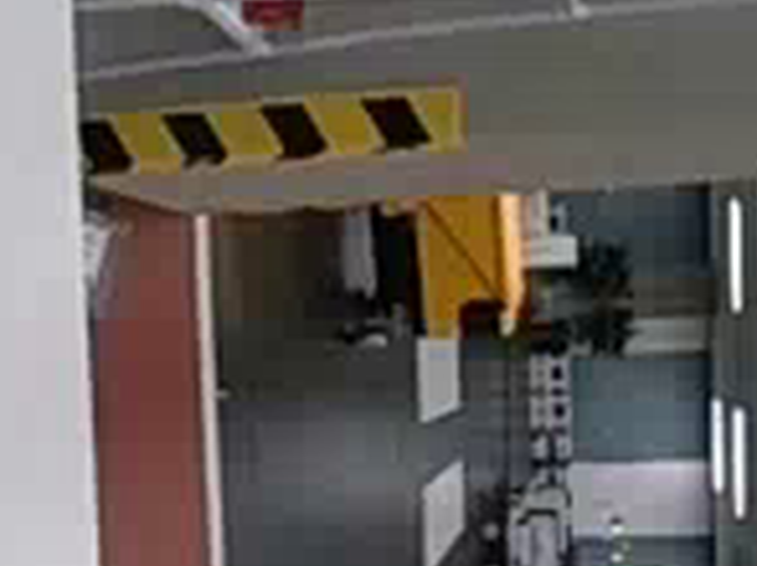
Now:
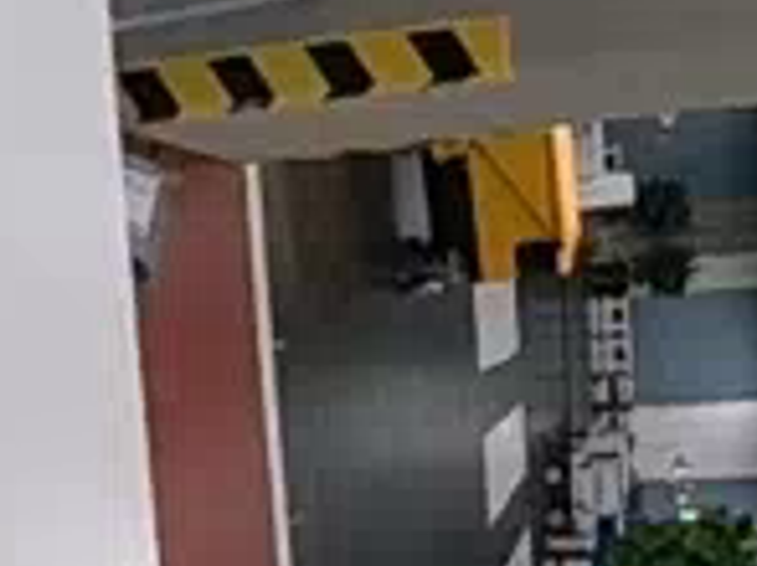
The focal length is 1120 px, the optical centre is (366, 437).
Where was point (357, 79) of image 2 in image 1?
[310, 141]
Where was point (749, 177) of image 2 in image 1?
[688, 243]
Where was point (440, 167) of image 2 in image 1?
[388, 223]
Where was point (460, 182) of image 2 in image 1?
[408, 239]
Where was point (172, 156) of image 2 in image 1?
[124, 207]
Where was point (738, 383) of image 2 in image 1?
[673, 444]
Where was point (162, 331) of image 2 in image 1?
[105, 380]
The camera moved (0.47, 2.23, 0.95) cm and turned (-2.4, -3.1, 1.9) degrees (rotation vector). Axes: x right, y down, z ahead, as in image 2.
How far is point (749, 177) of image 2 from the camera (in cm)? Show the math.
Same point in image 1: (688, 243)
Lens distortion: small
Without the rotation = (688, 243) rotated by (2.4, 3.1, -1.9) degrees = (750, 179)
Disparity in y = 179 - 177 = 2 px, too small to triangulate
Estimated depth ≈ 960.9 cm
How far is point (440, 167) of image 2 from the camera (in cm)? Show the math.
Same point in image 1: (388, 223)
Lens distortion: small
Without the rotation = (388, 223) rotated by (2.4, 3.1, -1.9) degrees = (441, 172)
Disparity in y = 172 - 167 = 5 px, too small to triangulate
Estimated depth ≈ 462.5 cm
